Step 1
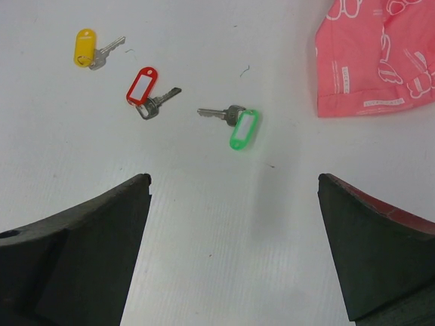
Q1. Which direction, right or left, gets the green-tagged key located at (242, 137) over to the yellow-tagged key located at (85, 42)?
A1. left

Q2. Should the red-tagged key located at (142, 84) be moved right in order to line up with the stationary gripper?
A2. yes

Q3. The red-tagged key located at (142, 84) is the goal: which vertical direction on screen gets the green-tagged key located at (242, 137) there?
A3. up

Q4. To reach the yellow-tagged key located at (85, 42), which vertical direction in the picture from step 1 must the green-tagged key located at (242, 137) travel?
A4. up

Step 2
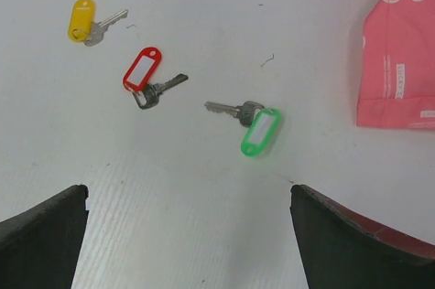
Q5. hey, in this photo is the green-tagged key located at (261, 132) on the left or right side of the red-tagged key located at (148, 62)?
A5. right

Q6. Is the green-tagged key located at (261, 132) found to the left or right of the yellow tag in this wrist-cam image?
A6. right

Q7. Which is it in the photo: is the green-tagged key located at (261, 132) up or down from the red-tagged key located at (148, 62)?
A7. down

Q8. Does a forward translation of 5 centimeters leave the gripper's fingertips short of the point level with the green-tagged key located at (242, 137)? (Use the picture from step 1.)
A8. yes

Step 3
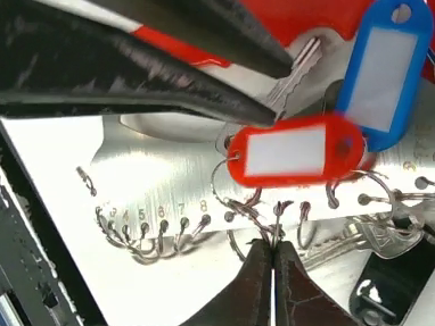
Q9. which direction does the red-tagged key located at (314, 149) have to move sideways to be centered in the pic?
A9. left

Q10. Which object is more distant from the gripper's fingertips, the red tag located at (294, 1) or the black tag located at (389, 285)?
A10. the red tag

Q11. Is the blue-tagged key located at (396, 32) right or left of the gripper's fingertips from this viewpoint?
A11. right

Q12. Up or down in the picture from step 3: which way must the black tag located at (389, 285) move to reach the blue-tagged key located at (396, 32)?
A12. up

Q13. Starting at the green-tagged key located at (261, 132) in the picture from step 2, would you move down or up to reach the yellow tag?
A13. up

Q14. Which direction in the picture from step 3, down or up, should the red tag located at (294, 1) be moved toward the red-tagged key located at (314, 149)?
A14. down

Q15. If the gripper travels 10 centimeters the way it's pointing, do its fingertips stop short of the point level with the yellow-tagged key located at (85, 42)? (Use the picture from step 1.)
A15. yes

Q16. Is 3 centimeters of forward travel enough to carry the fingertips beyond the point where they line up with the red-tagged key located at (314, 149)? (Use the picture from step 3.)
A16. yes

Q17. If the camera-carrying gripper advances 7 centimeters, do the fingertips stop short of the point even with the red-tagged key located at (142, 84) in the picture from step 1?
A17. yes

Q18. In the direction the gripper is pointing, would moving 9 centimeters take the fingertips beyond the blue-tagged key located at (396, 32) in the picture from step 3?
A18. yes

